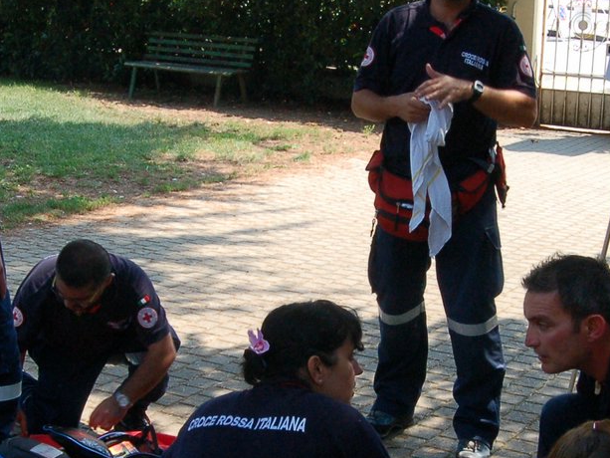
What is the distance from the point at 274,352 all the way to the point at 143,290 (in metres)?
1.72

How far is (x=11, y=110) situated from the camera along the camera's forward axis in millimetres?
15367

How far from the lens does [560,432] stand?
12.5 feet

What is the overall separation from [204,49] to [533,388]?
1128cm

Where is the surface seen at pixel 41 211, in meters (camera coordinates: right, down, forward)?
(-2.17, -0.14, 9.91)

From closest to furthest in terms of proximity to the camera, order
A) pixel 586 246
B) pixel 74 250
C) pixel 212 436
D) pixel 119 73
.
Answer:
pixel 212 436, pixel 74 250, pixel 586 246, pixel 119 73

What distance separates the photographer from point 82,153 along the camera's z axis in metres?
12.4

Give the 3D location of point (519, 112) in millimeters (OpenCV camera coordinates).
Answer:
(896, -485, 4960)

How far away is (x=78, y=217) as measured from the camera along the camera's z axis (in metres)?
9.92

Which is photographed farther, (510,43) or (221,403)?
(510,43)

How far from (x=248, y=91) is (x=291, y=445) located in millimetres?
14102

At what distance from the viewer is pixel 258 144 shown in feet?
44.2

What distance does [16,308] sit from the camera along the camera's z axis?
4655 mm

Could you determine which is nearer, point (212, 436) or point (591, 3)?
point (212, 436)

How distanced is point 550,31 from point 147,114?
5.22m

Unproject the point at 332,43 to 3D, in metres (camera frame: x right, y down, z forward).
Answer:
(0.36, -2.37, 15.40)

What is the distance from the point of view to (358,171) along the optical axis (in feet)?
40.1

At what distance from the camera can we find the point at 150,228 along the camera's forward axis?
9543mm

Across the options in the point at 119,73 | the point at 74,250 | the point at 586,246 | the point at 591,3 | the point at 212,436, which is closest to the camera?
the point at 212,436

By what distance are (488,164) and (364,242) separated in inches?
166

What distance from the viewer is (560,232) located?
955 cm

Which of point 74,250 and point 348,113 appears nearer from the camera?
point 74,250

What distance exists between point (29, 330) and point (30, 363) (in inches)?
68.0
